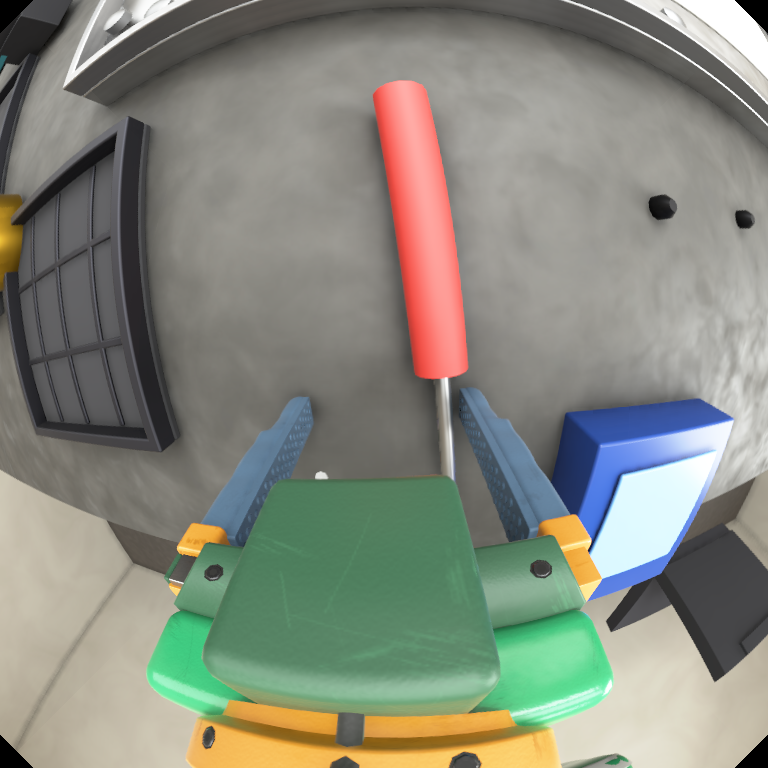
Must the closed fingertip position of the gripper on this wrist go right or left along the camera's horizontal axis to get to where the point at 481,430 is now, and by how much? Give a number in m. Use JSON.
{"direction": "right", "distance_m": 0.039}

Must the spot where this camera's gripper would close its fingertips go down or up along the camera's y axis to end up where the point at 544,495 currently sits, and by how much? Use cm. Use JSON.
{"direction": "down", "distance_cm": 2.1}

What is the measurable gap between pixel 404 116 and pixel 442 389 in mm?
128

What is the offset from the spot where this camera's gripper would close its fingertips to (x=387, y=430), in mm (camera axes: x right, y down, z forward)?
(2, 14, 6)

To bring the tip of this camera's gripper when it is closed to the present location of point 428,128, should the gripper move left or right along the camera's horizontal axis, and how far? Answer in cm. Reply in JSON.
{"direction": "right", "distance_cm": 1.9}

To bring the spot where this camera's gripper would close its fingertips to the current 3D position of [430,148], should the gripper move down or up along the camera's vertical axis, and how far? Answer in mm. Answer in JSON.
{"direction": "up", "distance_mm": 112}

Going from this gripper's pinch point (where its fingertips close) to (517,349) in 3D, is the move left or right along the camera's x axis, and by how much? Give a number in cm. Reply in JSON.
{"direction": "right", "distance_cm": 7.1}

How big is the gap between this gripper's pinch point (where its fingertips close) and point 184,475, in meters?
0.164

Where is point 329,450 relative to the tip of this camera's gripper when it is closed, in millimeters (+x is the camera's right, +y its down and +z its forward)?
(-33, 27, 13)

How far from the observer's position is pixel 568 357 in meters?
0.156

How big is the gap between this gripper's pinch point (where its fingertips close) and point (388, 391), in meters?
0.008

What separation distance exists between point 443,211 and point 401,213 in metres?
0.018

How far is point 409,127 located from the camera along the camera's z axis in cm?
10.1

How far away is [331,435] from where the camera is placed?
177mm

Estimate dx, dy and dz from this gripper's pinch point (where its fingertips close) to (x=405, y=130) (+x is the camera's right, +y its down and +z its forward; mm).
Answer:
(9, -119, -66)

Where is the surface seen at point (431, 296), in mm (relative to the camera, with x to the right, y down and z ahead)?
(20, -36, 125)

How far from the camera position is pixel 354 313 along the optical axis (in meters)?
0.154

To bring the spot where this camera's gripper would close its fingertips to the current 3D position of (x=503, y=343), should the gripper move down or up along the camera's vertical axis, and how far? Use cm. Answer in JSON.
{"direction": "up", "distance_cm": 3.3}

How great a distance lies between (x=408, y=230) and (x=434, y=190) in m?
0.021

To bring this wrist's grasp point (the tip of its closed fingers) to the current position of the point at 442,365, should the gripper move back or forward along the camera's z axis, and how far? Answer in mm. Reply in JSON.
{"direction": "back", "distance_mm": 34}
